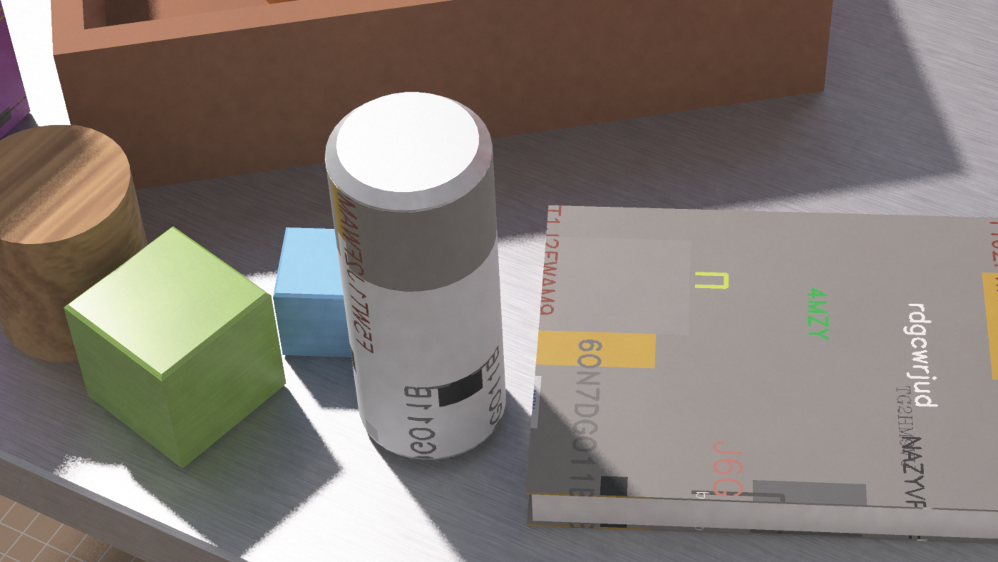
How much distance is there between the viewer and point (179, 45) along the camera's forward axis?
81.6cm

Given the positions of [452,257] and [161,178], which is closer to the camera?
[452,257]

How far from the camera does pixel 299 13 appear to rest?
82.0 centimetres

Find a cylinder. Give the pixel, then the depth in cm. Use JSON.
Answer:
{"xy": [60, 230], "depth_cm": 76.3}

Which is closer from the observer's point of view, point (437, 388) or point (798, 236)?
point (437, 388)

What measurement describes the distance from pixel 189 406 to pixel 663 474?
0.17 meters

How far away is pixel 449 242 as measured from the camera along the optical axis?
68.7cm

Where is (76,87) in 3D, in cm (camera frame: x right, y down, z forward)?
(-15.9, -7.3, 82.2)

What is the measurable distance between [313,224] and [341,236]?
0.15m

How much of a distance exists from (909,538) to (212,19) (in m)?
0.32

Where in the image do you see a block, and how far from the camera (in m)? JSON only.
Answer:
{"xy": [177, 345], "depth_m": 0.742}

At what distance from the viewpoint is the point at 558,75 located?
85.9 cm

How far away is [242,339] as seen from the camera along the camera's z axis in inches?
29.84

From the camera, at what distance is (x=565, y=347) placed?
77.8 centimetres

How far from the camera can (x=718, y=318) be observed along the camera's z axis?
2.573 feet

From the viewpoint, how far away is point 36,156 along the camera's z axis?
78.9 cm

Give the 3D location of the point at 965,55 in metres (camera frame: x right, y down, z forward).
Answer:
(0.193, -0.093, 0.901)

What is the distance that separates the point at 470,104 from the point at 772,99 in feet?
0.41
